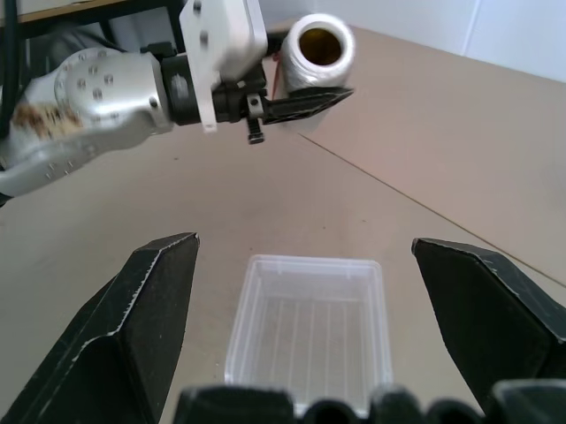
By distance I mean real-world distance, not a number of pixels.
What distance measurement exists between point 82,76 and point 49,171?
0.068m

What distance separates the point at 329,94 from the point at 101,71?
0.140 metres

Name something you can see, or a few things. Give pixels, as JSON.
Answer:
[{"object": "jar", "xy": [320, 49]}]

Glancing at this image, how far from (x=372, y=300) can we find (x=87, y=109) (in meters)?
0.231

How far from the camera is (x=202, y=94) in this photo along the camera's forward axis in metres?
0.213

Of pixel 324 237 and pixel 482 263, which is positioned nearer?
pixel 482 263

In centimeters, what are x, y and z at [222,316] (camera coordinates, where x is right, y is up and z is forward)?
(-4.7, -8.7, 29.1)

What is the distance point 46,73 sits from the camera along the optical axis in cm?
22.0

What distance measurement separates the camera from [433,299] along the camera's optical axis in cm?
9.4

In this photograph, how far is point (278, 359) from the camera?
262 mm

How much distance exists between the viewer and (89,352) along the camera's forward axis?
0.184 ft

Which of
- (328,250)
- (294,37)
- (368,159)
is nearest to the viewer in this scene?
(294,37)

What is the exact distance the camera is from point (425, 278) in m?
0.098

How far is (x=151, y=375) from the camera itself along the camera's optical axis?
0.067 metres

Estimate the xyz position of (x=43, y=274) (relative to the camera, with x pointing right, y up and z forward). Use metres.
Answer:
(-0.222, -0.058, 0.326)

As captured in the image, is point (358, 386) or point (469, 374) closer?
point (469, 374)

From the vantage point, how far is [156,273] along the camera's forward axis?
0.072 metres

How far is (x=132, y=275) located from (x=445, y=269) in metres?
0.073
